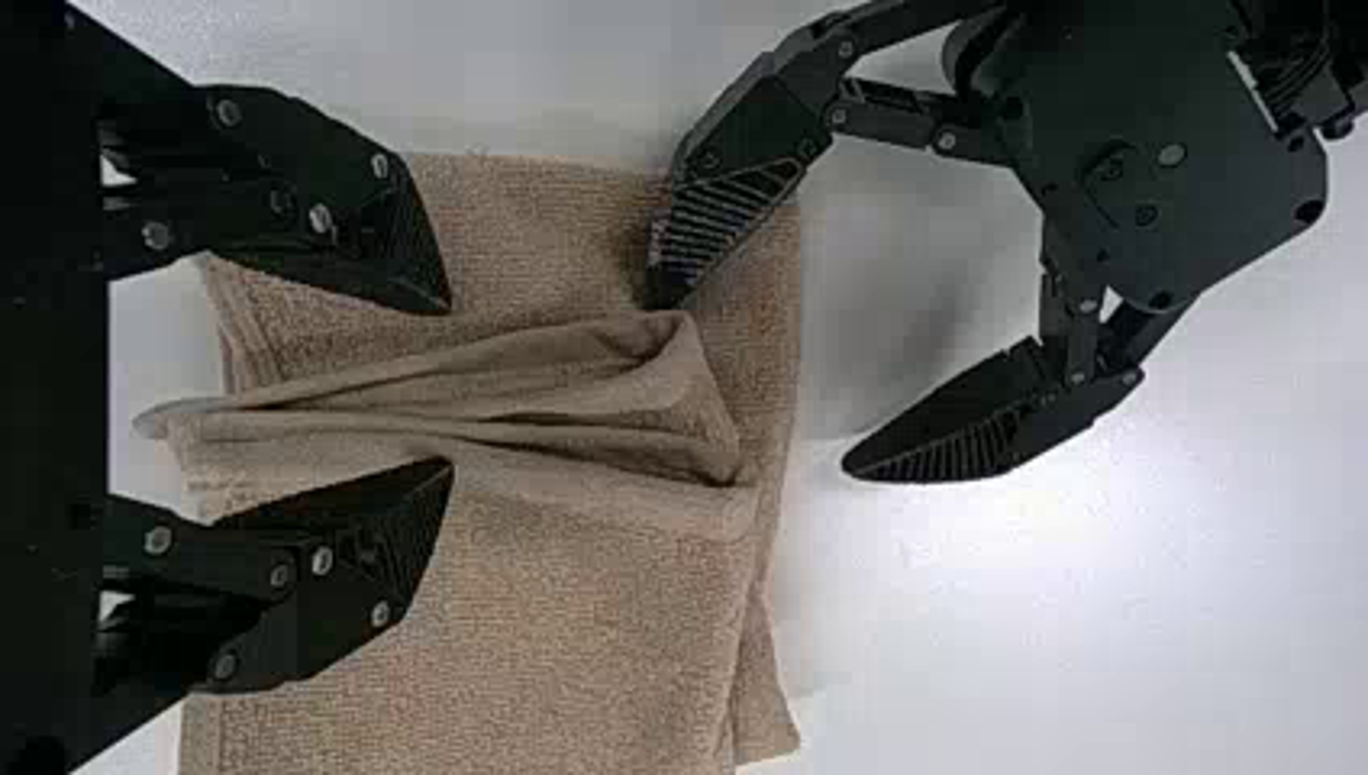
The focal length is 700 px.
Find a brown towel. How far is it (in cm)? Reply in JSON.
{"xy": [575, 657], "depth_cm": 23.5}
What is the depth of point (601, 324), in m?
0.208
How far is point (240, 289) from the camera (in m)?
0.197
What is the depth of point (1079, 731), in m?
0.346
